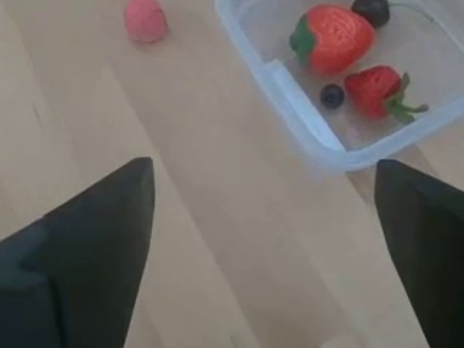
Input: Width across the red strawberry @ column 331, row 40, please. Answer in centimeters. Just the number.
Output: 4.5
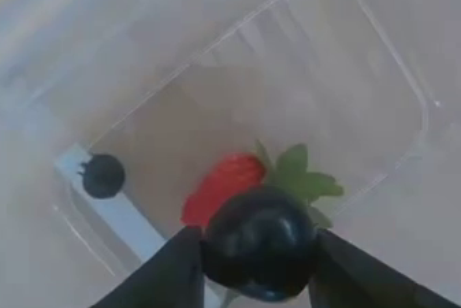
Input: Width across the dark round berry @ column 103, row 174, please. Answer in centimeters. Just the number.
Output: 1.5
